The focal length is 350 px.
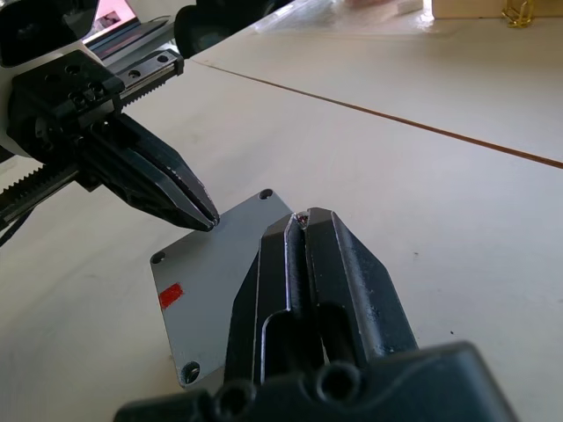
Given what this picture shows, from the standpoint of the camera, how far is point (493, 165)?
8.58 inches

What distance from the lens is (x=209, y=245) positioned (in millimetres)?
151

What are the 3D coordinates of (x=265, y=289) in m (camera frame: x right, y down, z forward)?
(-0.003, 0.016, 0.069)

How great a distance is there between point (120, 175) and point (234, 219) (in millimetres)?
54

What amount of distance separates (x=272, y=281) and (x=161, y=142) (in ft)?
0.41

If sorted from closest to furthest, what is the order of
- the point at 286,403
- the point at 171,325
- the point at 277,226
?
the point at 286,403 → the point at 277,226 → the point at 171,325

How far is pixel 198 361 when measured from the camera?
11.1 cm

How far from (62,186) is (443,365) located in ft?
0.58

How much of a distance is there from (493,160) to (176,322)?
21.3 cm

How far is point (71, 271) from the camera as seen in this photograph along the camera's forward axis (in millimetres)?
302

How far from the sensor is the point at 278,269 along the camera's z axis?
72 millimetres

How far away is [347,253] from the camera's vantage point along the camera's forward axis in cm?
7.1

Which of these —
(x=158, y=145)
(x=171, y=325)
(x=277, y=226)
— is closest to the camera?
(x=277, y=226)

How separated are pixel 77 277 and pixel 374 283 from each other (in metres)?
0.30

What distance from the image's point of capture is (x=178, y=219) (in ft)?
0.53

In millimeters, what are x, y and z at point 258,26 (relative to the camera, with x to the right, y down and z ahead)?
(-48, -384, 721)

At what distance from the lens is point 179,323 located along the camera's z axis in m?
0.12

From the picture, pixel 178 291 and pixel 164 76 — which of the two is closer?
pixel 178 291

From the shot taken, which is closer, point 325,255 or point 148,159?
point 325,255

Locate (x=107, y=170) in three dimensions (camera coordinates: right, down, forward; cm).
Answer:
(-7.9, -1.8, 15.7)

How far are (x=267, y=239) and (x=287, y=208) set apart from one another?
71 millimetres

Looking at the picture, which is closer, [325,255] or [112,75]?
[325,255]

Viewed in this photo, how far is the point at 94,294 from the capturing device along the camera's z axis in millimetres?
270
